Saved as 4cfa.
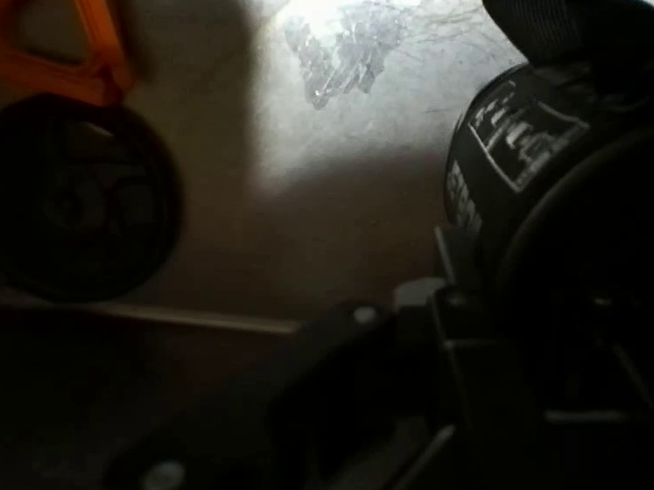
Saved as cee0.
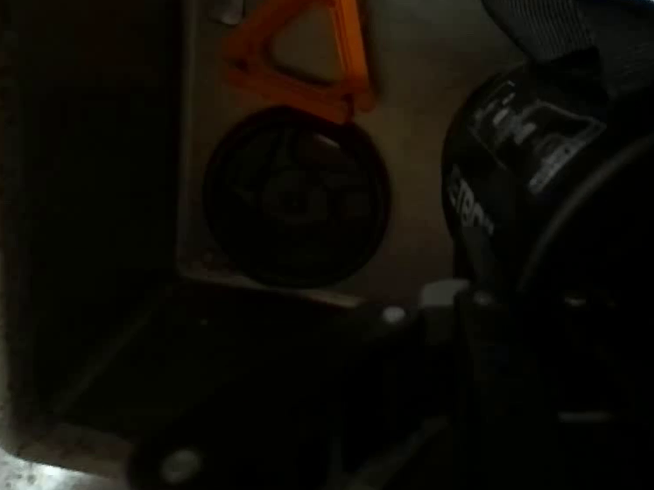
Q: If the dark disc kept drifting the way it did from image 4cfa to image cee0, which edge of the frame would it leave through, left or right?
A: right
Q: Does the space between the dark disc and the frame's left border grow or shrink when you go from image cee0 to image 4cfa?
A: shrink
